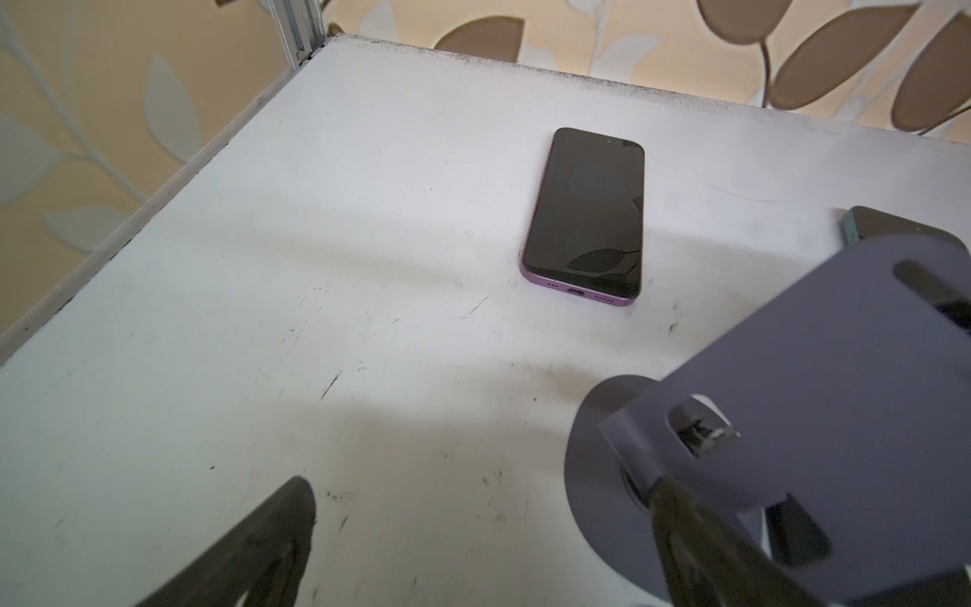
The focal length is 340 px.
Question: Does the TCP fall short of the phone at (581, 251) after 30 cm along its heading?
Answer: no

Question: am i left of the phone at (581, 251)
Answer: yes

